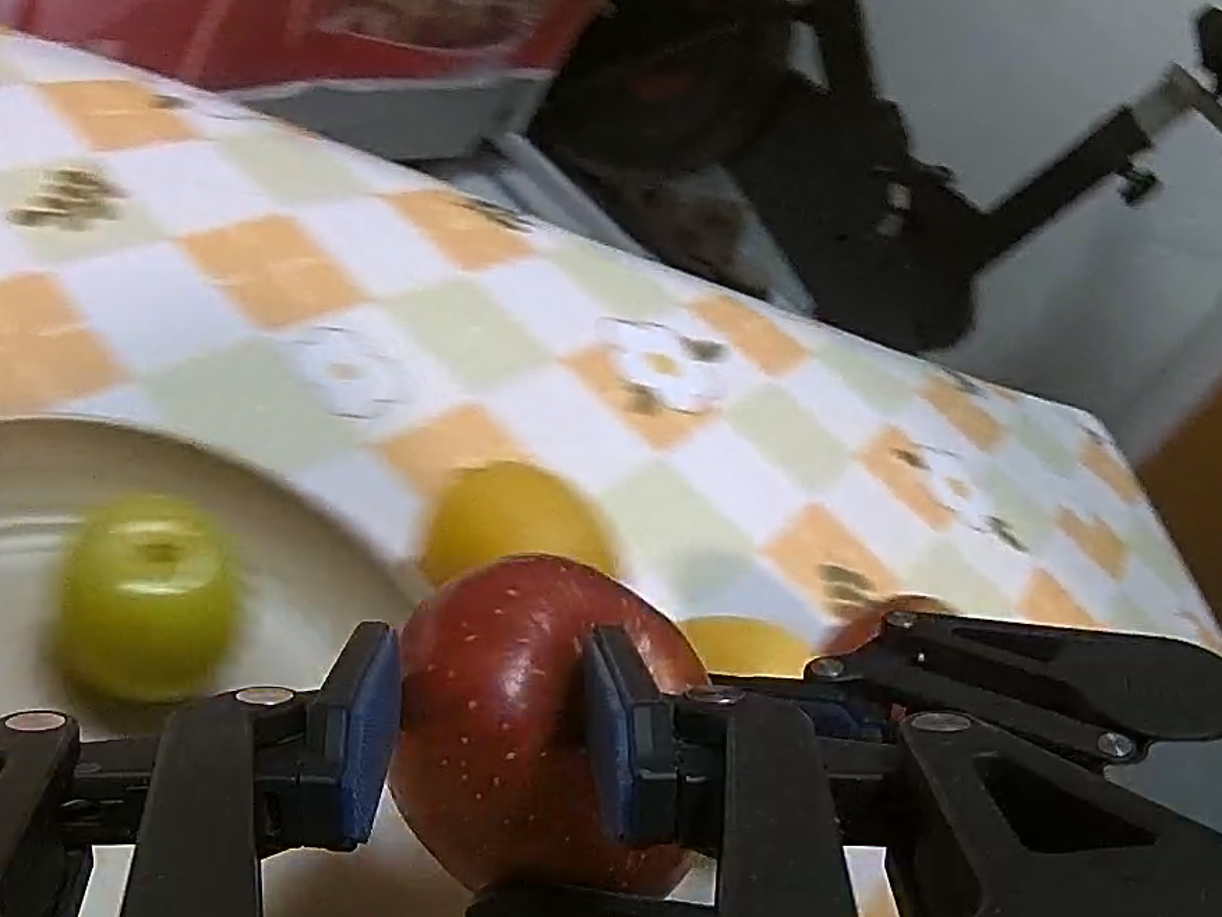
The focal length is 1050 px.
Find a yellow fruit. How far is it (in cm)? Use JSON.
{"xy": [495, 510], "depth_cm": 27.6}
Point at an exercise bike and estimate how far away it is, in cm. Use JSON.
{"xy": [682, 76], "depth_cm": 136.7}
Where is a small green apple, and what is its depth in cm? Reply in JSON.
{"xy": [147, 585], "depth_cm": 21.5}
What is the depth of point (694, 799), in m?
0.104
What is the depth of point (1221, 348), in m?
1.233
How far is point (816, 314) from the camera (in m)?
1.378
